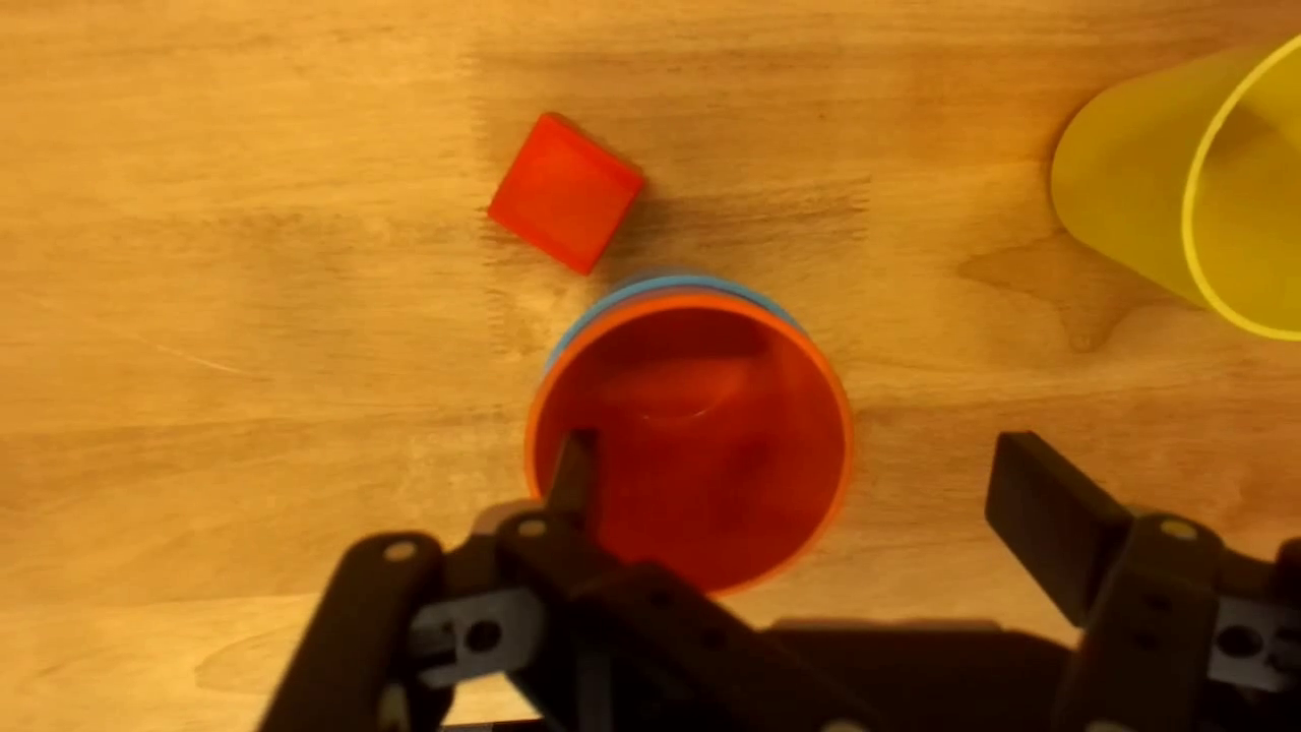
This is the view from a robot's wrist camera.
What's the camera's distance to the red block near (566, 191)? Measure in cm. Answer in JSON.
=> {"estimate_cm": 23.0}
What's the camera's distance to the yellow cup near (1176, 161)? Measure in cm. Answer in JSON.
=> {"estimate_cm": 18.3}
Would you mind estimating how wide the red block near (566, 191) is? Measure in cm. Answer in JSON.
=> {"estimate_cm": 3.7}
